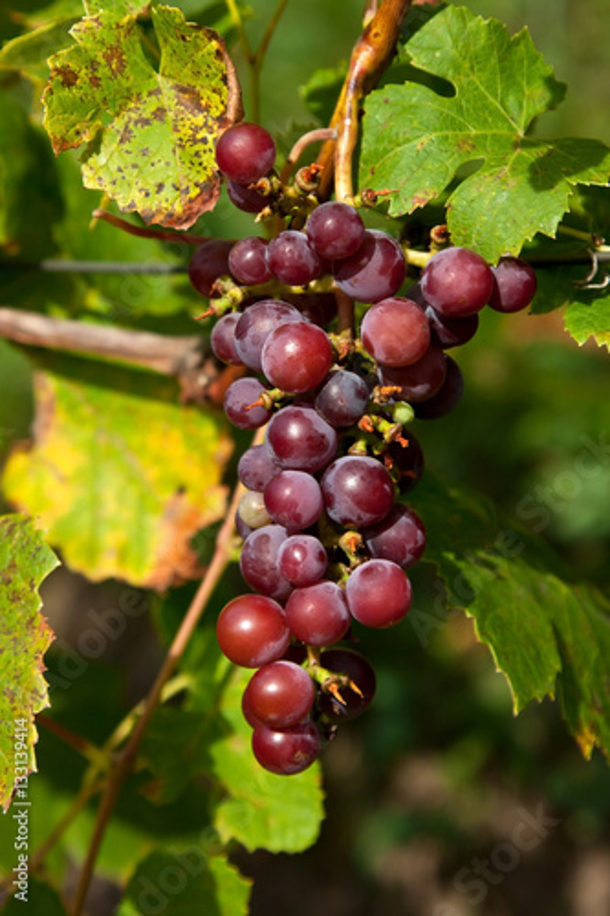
Input: does the single grape at [372, 268] exceed 13 cm in distance from the camera
Write 1 for yes and 0 for no.
Output: 1
Input: does the grape bunch exceed 20 cm in distance from the camera
Write 1 for yes and 0 for no.
Output: 1
Input: does the purple grape at [457, 283] exceed 50 cm in distance from the camera
Write 1 for yes and 0 for no.
Output: 0
Input: does the point at [380, 557] exceed 10 cm in distance from the camera
Write 1 for yes and 0 for no.
Output: 1
Input: does the point at [125, 39] exceed 80 cm in distance from the camera
Write 1 for yes and 0 for no.
Output: 0
Input: does the point at [552, 294] exceed 67 cm in distance from the camera
Write 1 for yes and 0 for no.
Output: 0
Input: i need the depth for the point at [195, 52]
Output: 34.8 cm
